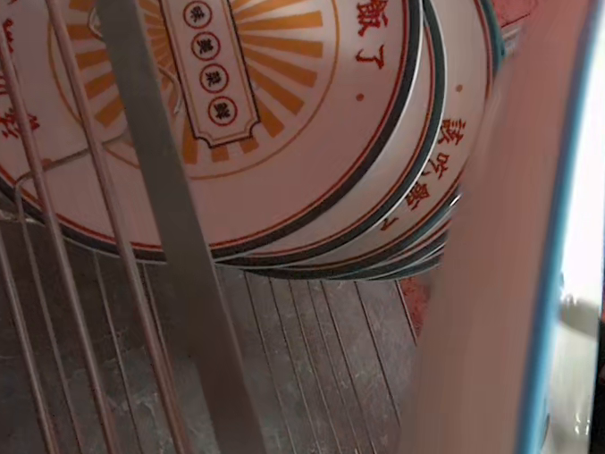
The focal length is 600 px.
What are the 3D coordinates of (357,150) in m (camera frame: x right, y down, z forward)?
(0.023, -0.026, 0.234)

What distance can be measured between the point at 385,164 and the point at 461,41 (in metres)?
0.078

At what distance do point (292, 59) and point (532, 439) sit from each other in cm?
21.5

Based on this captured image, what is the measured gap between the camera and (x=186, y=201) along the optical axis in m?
0.172

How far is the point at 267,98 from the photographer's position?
0.828 feet

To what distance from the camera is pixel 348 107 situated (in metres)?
0.245

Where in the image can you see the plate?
(485, 406)

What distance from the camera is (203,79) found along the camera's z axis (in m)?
0.255

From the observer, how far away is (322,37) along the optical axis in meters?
0.256

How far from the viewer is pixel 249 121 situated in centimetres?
25.1

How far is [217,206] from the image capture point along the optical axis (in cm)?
24.0

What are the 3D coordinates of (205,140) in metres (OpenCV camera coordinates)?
(-0.035, -0.030, 0.251)

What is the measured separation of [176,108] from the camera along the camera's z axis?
25.3cm
